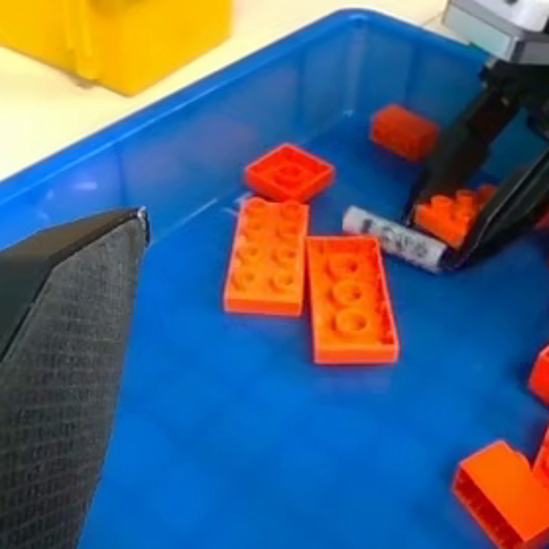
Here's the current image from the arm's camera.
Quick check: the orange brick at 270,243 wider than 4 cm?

No.

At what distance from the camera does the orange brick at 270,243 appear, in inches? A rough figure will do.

13 in.

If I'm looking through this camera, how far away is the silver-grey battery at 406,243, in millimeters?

328 mm.

